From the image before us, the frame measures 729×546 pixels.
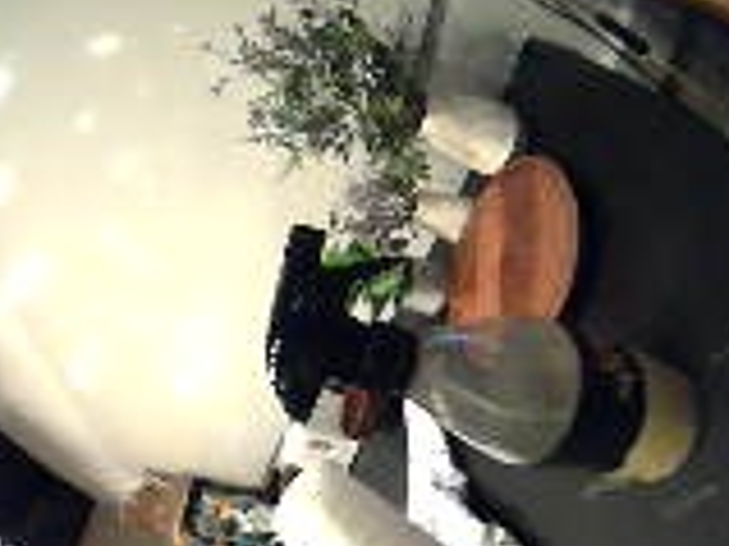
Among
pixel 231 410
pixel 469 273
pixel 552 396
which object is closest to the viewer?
pixel 552 396

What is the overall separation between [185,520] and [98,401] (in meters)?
1.17

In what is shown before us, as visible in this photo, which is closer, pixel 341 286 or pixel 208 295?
pixel 341 286

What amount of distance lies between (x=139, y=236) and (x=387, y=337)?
3.353 ft

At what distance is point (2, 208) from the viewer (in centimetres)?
76.2

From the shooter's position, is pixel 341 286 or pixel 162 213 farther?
pixel 162 213

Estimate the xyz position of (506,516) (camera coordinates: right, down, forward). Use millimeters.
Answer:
(175, 246, 323)

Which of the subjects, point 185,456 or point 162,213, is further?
point 185,456

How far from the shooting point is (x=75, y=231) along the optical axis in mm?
868

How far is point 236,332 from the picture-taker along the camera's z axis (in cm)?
116.0

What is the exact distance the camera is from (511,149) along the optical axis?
18.54 inches

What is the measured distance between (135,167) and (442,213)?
77.2 centimetres

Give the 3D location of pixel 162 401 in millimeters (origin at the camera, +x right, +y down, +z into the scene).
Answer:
(-989, 635, 1450)

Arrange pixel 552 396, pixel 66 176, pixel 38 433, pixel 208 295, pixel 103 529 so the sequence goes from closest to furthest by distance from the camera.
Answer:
pixel 552 396 < pixel 66 176 < pixel 208 295 < pixel 38 433 < pixel 103 529

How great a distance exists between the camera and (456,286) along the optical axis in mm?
557

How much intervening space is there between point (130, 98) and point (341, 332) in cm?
88.6

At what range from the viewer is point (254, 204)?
2.932 feet

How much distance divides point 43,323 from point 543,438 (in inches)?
67.93

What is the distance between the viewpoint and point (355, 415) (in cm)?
76.1

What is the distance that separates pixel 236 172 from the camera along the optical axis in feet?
2.75

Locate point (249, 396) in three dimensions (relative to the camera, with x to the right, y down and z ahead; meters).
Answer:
(-0.481, 0.537, 1.387)

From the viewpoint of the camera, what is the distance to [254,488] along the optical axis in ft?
6.59

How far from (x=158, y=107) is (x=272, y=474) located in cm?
182.4
